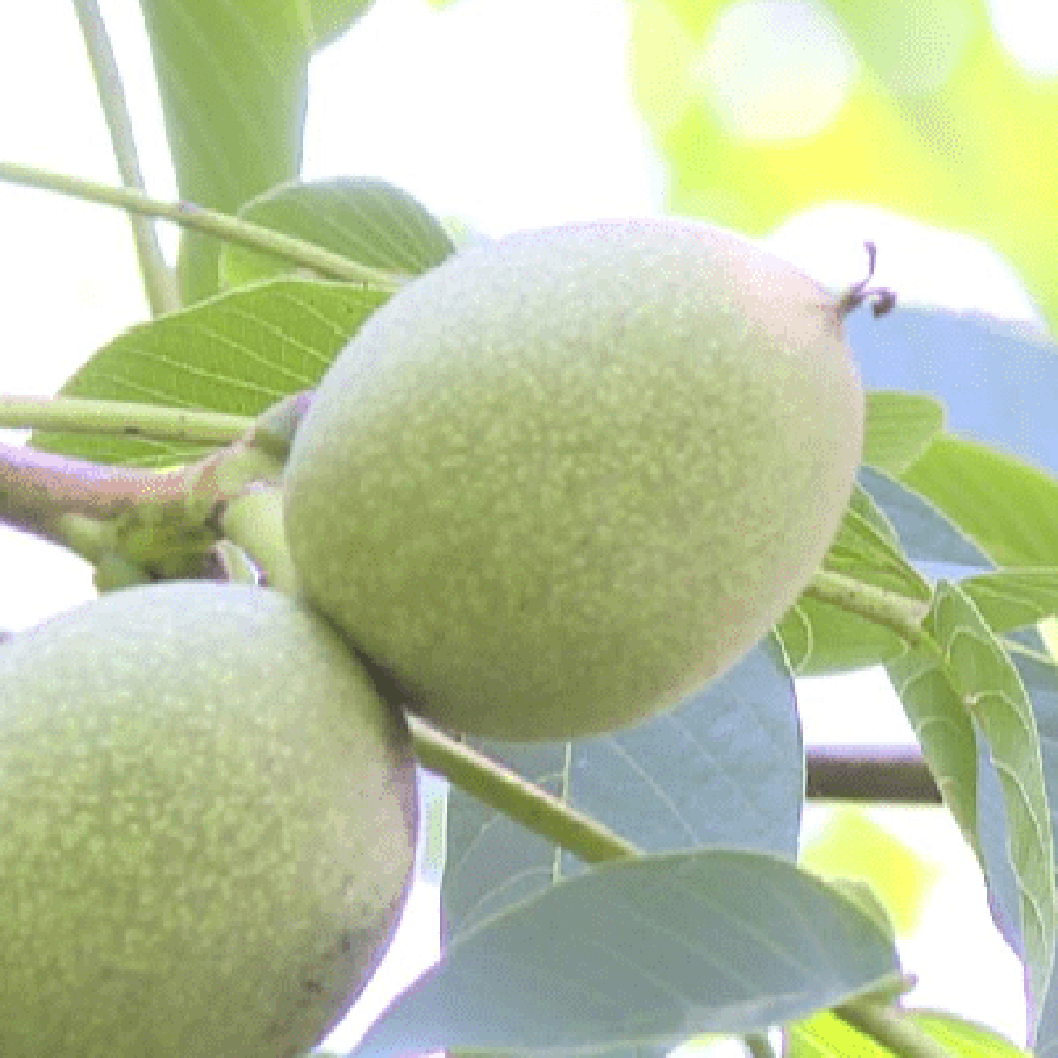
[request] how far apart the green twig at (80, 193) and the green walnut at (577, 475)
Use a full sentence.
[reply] The estimated distance from the green walnut at (577, 475) to the green twig at (80, 193) is 11.2 centimeters.
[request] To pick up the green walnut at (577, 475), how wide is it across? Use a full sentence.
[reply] The green walnut at (577, 475) has a width of 4.6 centimeters.
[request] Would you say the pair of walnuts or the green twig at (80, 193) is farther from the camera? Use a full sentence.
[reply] Of the pair of walnuts and the green twig at (80, 193), the one farther from the camera is the green twig.
